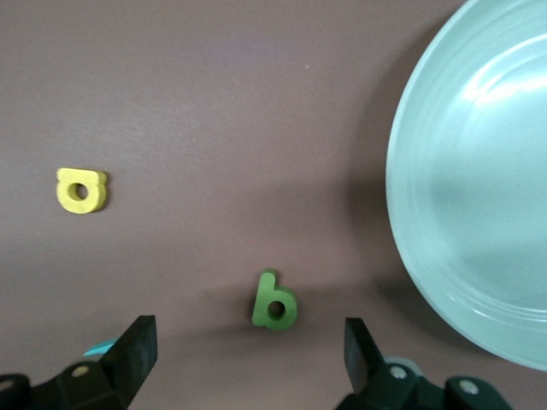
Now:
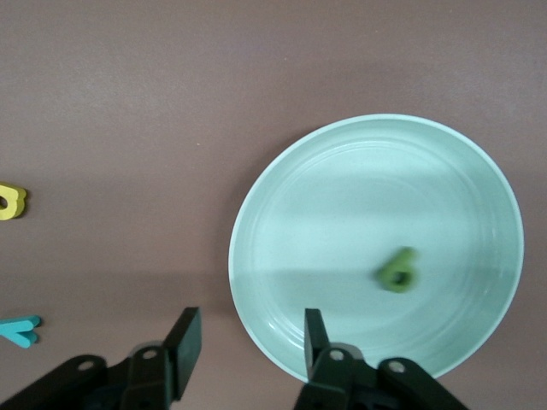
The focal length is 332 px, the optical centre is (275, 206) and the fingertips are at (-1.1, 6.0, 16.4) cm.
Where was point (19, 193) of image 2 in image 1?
[99, 176]
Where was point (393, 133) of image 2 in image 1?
out of view
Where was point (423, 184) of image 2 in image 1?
out of view
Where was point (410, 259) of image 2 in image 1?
out of view
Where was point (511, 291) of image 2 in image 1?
out of view
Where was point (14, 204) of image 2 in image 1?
[95, 190]
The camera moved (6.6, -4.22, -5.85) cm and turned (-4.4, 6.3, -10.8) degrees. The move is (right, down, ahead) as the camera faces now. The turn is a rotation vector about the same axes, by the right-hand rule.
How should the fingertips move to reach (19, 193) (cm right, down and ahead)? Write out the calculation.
Match in image 1: (99, 176)
Lens distortion: small
Without the rotation = (99, 176) rotated by (4.4, -6.3, 10.8) degrees = (59, 108)
Parallax in y = 108 - 193 = -85 px
Pixels from centre = 108 - 206 = -98 px
Depth = (focal length * move down - pixels from centre * move ahead) / parallax = (332 * (-4.22) - (-98) * (-5.85)) / (-85) = (-1401.04 - 573.3) / (-85) = -1974.34 / (-85) = 23.2 cm
Right of the camera: about -18.2 cm
Down from the camera: about -0.9 cm
From the fingertips = (right, down, depth) - fingertips = (-18.2, -0.9, 23.2) - (-1.1, 6.0, 16.4) = (-17.1, -6.9, 6.8) cm
Between the fingers? no
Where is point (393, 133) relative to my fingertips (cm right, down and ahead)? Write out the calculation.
Match in image 1: out of view, so can't triangulate
Depth by eye: about 21.5 cm
Right of the camera = (x - centre x) * depth / focal length = (393 - 275) * 21.5 / 332 = 7.6 cm
Down from the camera = (y - centre y) * depth / focal length = (133 - 206) * 21.5 / 332 = -4.7 cm
From the fingertips = (right, down, depth) - fingertips = (7.6, -4.7, 21.5) - (-1.1, 6.0, 16.4) = (8.7, -10.7, 5.1) cm
Between the fingers? no
